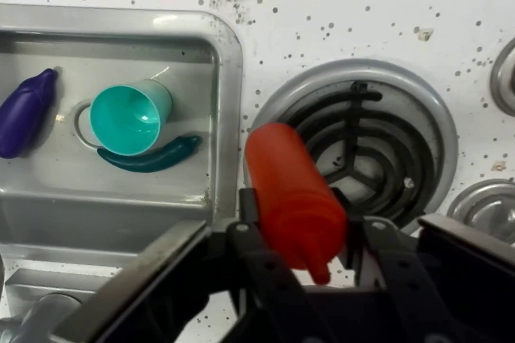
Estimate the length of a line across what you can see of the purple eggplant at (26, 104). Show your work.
Real span ≈ 8.5 cm
Edges: (0, 156), (45, 69)
Span in pixels = √((45 − 0)² + (156 − 69)²) = 98 px
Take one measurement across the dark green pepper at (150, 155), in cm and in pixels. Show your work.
Real span ≈ 7.8 cm
Edges: (109, 162), (196, 149)
Span in pixels = √((196 − 109)² + (162 − 149)²) = 88 px
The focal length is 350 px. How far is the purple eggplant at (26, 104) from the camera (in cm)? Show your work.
Depth = focal length × real span / span in pixels = 350 × 8.5 / 98 = 30.4 cm
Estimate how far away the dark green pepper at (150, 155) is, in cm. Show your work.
Depth = focal length × real span / span in pixels = 350 × 7.8 / 88 = 31.0 cm
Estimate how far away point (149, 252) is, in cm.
11.0
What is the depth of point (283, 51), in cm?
21.0
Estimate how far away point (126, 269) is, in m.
0.101
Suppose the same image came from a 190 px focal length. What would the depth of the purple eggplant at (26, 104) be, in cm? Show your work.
Depth = focal length × real span / span in pixels = 190 × 8.5 / 98 = 16.5 cm
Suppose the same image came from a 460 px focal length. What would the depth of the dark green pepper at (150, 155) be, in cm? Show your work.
Depth = focal length × real span / span in pixels = 460 × 7.8 / 88 = 40.8 cm
